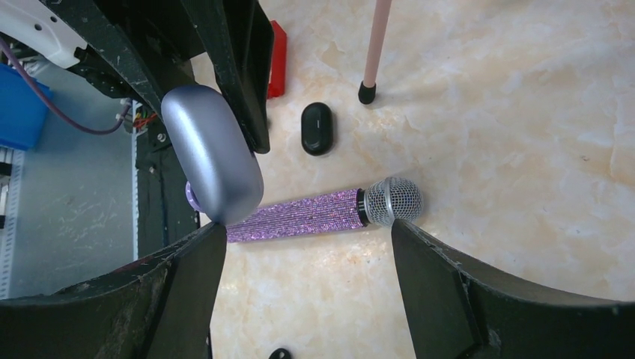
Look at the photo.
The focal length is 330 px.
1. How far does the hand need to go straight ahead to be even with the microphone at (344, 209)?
4.2in
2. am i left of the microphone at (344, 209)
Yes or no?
yes
